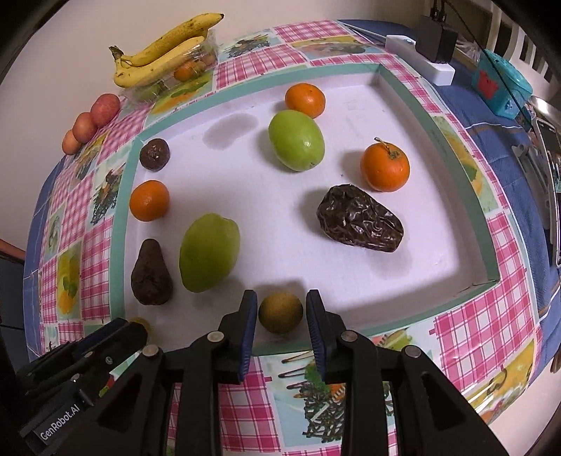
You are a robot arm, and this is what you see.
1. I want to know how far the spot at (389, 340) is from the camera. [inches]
5 in
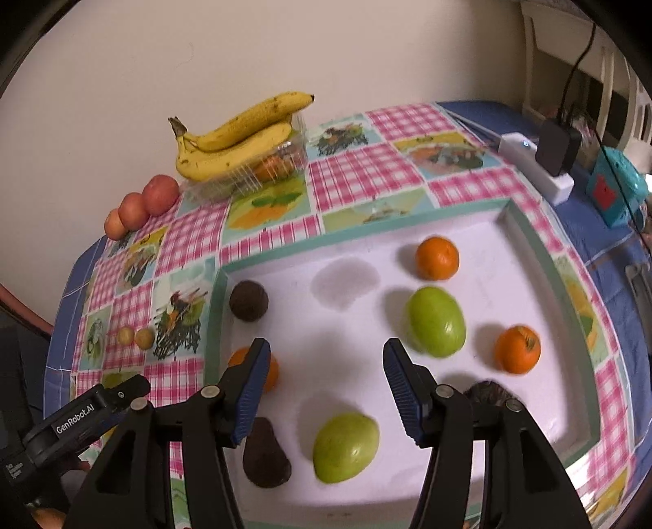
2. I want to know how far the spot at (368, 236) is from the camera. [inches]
8 in
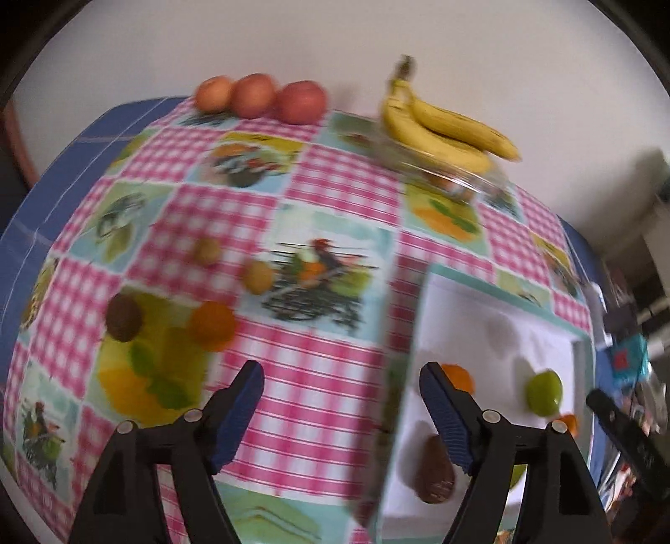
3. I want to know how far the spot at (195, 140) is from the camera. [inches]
10 in
